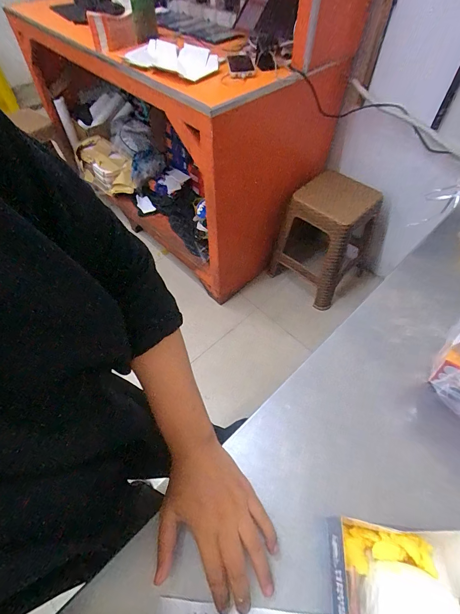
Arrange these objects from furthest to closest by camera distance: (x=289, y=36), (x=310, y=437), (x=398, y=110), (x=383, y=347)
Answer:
(x=398, y=110)
(x=289, y=36)
(x=383, y=347)
(x=310, y=437)

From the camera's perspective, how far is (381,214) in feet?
4.361

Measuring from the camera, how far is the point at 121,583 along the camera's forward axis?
1.175 ft

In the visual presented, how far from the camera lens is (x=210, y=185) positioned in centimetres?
107.6

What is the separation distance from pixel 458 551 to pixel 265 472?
0.183m

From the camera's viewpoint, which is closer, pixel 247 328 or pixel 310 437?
pixel 310 437

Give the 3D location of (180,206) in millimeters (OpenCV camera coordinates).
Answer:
(-280, -569, 1771)

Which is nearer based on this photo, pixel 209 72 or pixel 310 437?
pixel 310 437

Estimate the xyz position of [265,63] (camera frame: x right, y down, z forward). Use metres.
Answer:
(0.122, -0.834, 1.071)

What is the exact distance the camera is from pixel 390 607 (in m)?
0.260

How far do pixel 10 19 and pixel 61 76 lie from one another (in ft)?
1.505

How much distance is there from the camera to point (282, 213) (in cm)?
146.0

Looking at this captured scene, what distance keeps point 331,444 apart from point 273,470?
0.081 m

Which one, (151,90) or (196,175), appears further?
(196,175)

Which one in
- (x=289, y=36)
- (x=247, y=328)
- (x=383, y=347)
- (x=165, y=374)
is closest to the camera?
(x=165, y=374)

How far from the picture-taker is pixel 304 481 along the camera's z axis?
351 mm

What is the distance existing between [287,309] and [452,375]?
1.194m

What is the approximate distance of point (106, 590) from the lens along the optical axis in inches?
13.82

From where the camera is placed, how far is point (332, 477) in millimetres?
357

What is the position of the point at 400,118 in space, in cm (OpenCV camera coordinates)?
(60.7, -67.1, 111.5)

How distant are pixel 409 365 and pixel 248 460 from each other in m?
0.258

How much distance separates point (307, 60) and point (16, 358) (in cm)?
113.1

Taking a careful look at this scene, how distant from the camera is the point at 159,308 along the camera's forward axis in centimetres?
36.1
